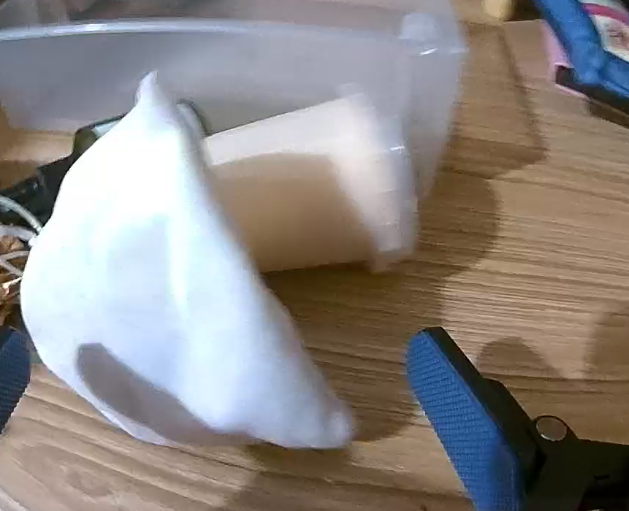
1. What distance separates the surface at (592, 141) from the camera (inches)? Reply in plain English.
About 9.6 inches.
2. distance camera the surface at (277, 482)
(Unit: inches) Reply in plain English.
5.2 inches from the camera.
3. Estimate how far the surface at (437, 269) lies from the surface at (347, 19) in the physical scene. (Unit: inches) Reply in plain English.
I get 7.9 inches.
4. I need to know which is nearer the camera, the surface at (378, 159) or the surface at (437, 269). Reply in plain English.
The surface at (378, 159) is the nearer one.
